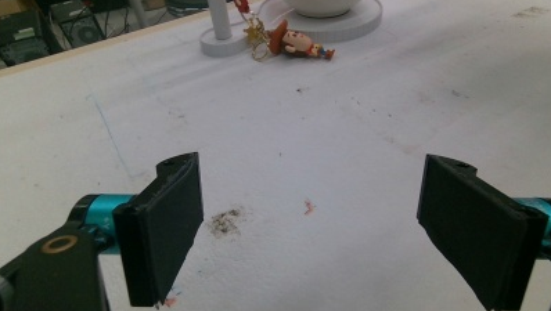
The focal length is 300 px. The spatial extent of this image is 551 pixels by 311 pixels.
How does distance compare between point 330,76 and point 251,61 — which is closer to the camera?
point 330,76

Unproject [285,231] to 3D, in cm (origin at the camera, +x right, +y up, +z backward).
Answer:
(0.6, -4.7, -18.7)

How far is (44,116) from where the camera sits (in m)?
0.30

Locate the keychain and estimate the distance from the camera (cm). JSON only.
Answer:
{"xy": [296, 43], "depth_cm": 34.0}

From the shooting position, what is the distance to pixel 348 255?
173 millimetres

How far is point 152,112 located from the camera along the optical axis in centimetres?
29.3

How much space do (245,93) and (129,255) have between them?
257mm

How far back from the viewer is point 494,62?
0.33m

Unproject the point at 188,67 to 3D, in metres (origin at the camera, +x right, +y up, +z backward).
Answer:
(-0.103, 0.105, -0.359)

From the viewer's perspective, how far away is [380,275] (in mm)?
163

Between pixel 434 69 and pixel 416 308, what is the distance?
0.27 m

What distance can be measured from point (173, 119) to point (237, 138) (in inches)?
2.82

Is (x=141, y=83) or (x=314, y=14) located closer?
(x=141, y=83)

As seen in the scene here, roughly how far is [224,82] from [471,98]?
247mm

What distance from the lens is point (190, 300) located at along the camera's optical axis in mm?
160

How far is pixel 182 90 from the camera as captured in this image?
32.0cm

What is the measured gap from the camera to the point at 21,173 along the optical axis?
0.24m

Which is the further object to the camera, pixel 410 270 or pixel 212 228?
pixel 212 228
